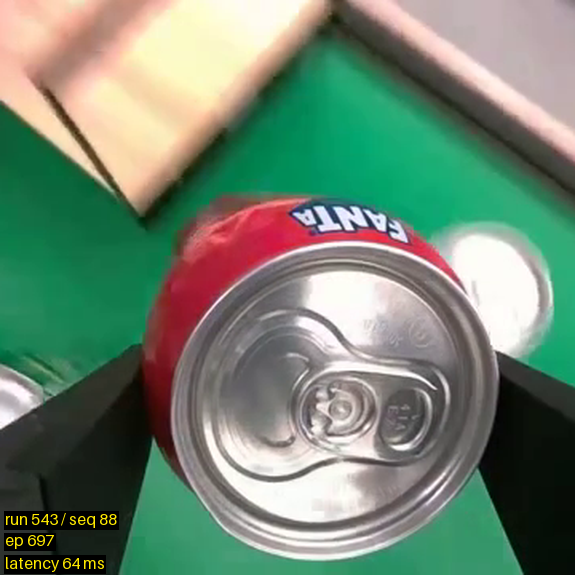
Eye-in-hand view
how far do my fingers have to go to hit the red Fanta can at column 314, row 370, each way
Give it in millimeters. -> Go 4 millimeters left, 14 millimeters up and 24 millimeters back.
